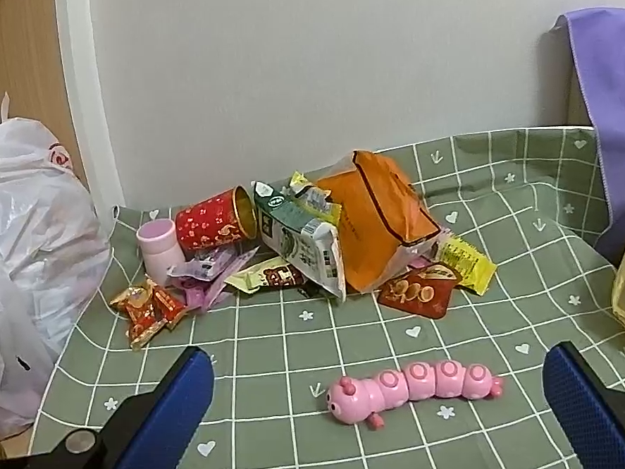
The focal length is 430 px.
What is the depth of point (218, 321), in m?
0.418
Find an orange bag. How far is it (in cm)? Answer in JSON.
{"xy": [381, 220], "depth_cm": 43.2}
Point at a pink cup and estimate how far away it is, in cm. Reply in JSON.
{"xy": [156, 241], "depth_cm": 44.2}
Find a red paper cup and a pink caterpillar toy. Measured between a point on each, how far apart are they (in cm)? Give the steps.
Red paper cup: at (212, 227), depth: about 45.3 cm
Pink caterpillar toy: at (416, 389), depth: about 32.4 cm
Gap in the image plane: about 24.9 cm
Depth gap = 45.3 - 32.4 = 12.9 cm
Total distance = sqrt(gap in the image plane^2 + depth gap^2) = sqrt(24.9^2 + 12.9^2) = 28.0 cm
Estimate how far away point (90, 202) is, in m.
0.370
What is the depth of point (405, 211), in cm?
43.6
